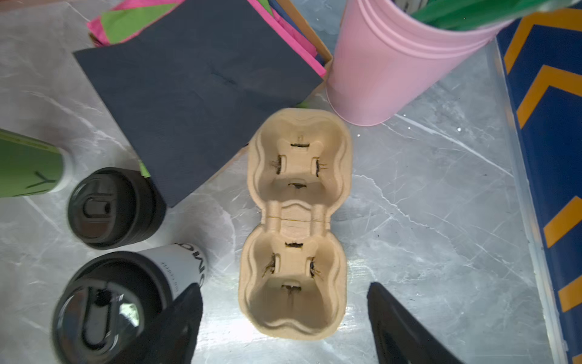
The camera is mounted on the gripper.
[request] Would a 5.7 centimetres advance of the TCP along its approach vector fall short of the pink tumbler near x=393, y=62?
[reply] yes
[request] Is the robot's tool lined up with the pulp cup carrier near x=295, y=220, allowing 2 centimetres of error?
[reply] no
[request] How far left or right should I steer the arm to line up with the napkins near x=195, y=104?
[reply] 9.6 centimetres left
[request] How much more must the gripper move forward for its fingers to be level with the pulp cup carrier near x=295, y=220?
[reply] 10.0 centimetres
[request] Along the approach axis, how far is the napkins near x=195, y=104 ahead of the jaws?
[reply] 17.5 centimetres
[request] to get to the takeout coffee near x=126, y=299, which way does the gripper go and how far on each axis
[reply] 11.2 centimetres left, 5.3 centimetres down, 3.3 centimetres forward
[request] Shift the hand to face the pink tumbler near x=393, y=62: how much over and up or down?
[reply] 8.6 centimetres right, 8.9 centimetres up
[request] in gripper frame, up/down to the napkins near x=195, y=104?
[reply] 5.2 centimetres up
